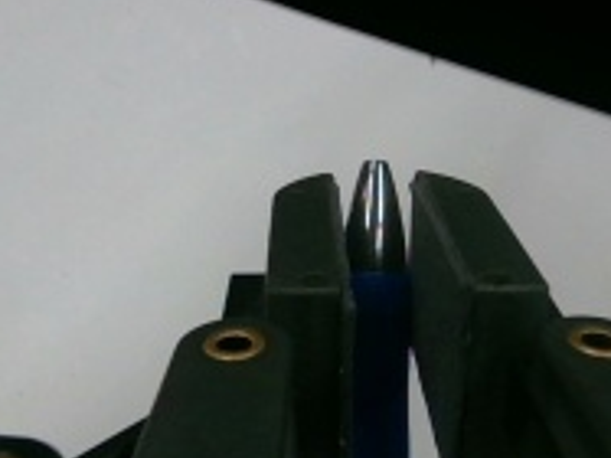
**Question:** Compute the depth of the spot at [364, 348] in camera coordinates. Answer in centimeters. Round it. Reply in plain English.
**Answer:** In this image, the depth of the spot at [364, 348] is roughly 10 cm.

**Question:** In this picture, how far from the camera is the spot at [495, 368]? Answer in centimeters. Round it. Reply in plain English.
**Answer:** The distance between the lens and the spot at [495, 368] is 8 cm.

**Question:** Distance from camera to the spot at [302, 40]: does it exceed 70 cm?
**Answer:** No.

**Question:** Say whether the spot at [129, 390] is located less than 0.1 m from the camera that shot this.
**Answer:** No.

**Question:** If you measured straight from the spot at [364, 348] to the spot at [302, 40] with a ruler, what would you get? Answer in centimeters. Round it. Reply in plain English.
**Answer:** The spot at [302, 40] lies at a distance from the spot at [364, 348] of about 27 cm.

